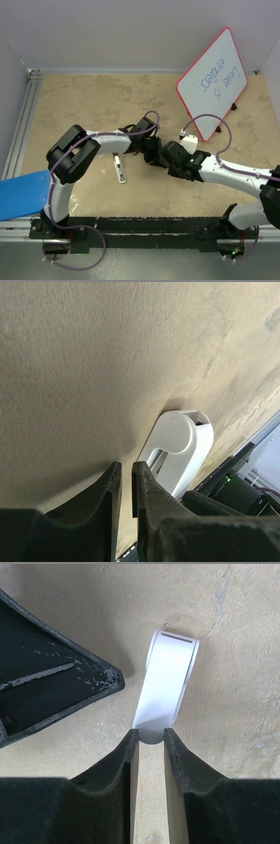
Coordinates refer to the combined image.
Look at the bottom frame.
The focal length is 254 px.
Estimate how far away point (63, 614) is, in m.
0.17
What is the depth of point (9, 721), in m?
0.11
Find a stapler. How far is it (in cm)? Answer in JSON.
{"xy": [164, 689], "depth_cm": 14.2}
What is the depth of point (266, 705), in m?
0.17
